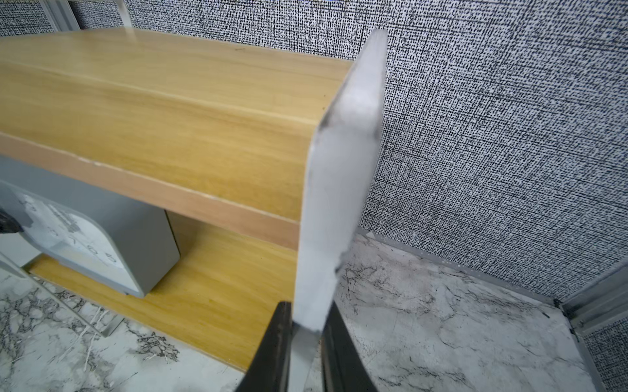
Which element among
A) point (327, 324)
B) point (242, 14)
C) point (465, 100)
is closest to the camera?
point (327, 324)

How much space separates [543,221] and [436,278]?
7.56 inches

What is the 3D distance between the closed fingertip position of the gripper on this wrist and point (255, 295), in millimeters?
145

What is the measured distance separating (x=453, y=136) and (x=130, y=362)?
571 millimetres

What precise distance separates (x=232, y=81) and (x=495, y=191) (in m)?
0.443

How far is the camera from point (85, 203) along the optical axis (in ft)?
0.539

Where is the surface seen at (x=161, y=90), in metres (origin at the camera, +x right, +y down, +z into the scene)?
(-0.083, -0.053, 0.126)

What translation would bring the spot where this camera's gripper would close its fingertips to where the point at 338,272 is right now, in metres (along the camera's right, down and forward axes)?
(0.008, -0.030, -0.035)

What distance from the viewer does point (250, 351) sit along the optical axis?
0.186 metres

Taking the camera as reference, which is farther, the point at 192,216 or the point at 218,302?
the point at 218,302

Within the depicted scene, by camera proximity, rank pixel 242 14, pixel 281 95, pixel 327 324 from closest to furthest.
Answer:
pixel 327 324 → pixel 281 95 → pixel 242 14

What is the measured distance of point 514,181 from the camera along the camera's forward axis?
14.00 inches

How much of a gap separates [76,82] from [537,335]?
0.629 m

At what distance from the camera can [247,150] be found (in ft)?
0.300

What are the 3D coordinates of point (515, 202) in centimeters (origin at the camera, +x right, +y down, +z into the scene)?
(35.4, 1.9, 37.1)

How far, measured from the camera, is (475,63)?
11.79 inches

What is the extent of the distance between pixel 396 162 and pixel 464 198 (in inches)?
5.27

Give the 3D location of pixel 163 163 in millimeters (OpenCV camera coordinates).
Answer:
(-55, -10, 85)

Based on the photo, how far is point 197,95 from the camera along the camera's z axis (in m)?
0.124

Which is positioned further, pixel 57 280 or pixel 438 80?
pixel 438 80

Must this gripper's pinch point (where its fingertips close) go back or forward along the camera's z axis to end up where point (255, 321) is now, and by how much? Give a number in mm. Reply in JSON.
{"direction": "forward", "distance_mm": 108}

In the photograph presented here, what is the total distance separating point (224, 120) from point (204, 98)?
2.7 cm

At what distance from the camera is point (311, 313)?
0.233ft

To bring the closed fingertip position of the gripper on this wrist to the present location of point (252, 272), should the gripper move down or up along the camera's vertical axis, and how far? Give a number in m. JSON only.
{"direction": "down", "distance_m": 0.033}

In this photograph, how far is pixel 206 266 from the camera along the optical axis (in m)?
0.243

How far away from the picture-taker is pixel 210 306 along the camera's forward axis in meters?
0.211

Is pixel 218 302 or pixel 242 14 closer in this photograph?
pixel 218 302
